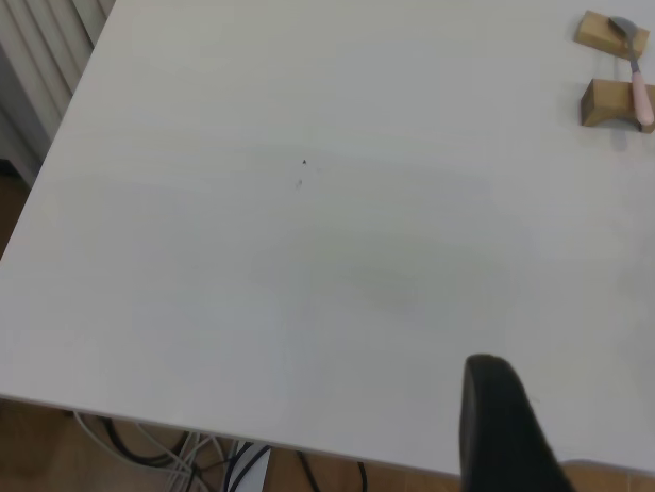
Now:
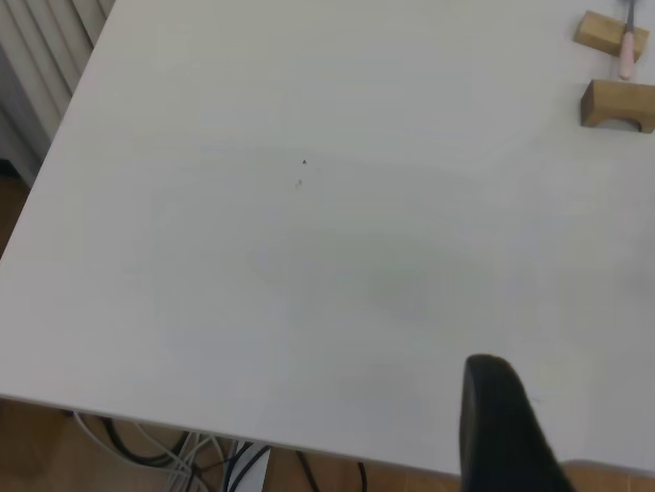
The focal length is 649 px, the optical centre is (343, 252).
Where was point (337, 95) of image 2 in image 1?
[337, 95]
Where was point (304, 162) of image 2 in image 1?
[304, 162]
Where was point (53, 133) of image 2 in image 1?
[53, 134]
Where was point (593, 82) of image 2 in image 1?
[594, 82]
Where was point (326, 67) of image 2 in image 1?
[326, 67]
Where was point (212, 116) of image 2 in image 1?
[211, 116]
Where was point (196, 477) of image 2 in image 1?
[196, 477]
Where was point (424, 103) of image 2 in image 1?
[424, 103]
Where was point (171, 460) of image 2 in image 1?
[172, 460]
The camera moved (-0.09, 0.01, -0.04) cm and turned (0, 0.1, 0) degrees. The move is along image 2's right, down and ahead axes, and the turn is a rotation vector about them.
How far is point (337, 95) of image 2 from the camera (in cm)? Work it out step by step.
Same point in image 1: (337, 95)
Lens distortion: small
Without the rotation = (337, 95) rotated by (0, -0.1, 0) degrees = (336, 95)
Shift in x = 336 - 337 = -1 px, too small to triangulate
Depth by eye ≈ 59.9 cm
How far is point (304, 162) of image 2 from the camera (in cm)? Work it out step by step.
Same point in image 1: (304, 162)
Lens distortion: small
Without the rotation = (304, 162) rotated by (0, -0.1, 0) degrees = (303, 162)
Shift in x = 303 - 304 = -1 px, too small to triangulate
Depth by eye ≈ 56.6 cm
